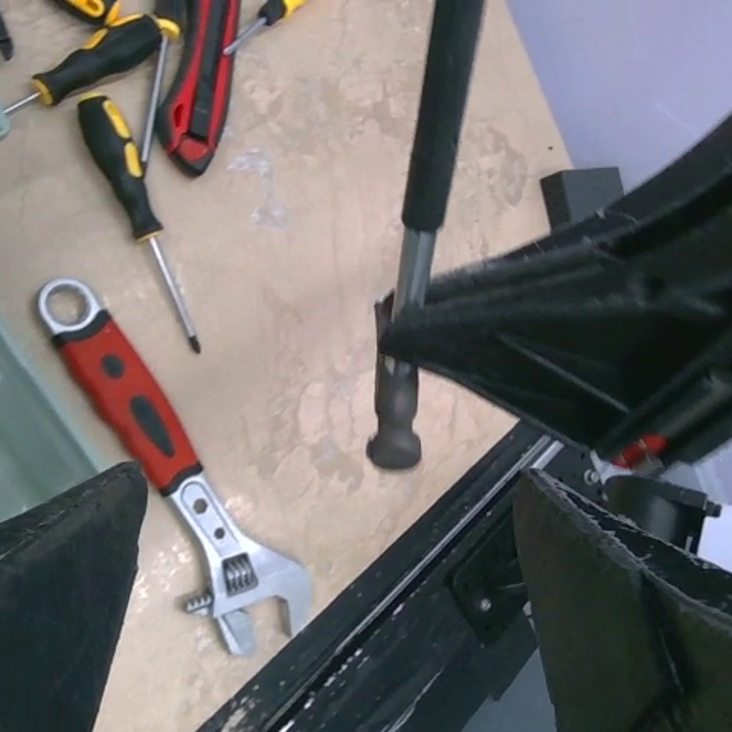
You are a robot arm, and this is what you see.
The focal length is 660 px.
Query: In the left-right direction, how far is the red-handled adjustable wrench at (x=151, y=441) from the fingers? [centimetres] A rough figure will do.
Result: 11 left
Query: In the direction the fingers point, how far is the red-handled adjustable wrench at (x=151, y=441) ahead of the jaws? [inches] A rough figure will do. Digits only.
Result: 5
